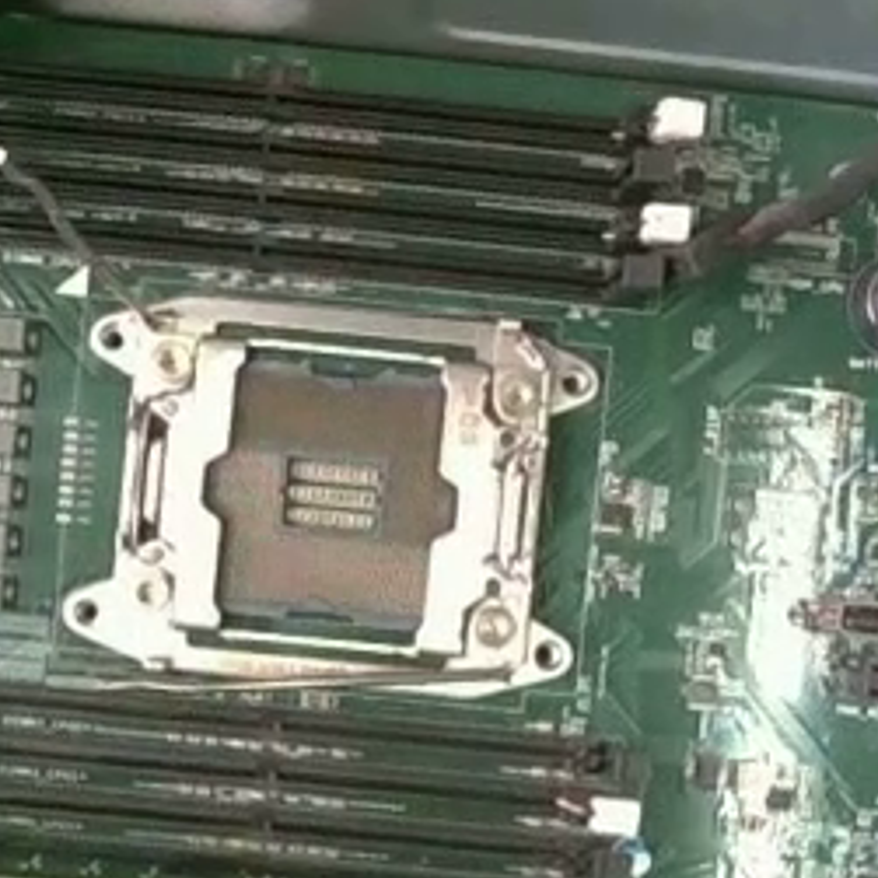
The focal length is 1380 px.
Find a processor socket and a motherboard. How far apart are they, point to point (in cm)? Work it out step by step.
Processor socket: at (334, 466), depth ≈ 27.9 cm
Motherboard: at (218, 543), depth ≈ 27.5 cm
Gap in the image plane ≈ 2.8 cm
Depth gap = 27.9 - 27.5 = 0.4 cm
Total distance = sqrt(gap in the image plane^2 + depth gap^2) = sqrt(2.8^2 + 0.4^2) = 2.8 cm
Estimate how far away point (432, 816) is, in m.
0.280
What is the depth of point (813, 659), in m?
0.282
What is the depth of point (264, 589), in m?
0.278
